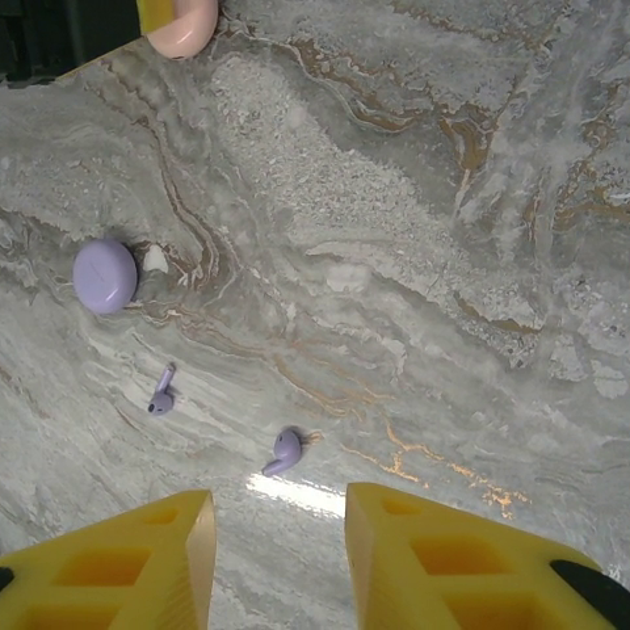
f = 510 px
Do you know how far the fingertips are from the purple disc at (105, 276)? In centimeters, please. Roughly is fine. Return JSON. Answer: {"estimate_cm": 27}
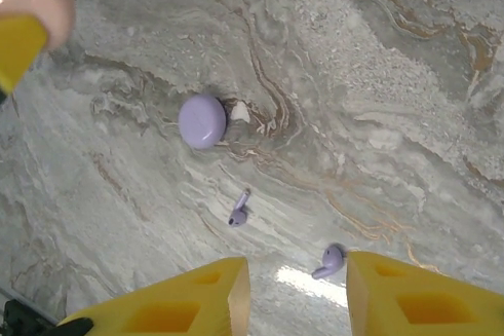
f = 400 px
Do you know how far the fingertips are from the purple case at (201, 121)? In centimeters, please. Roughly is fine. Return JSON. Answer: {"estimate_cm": 27}
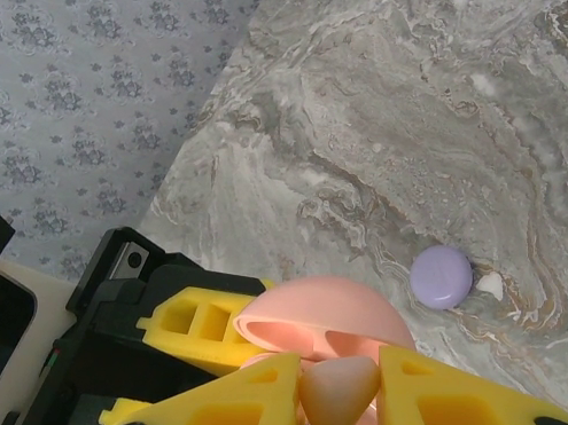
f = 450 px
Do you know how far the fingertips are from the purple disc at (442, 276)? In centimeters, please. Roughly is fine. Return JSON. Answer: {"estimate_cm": 26}
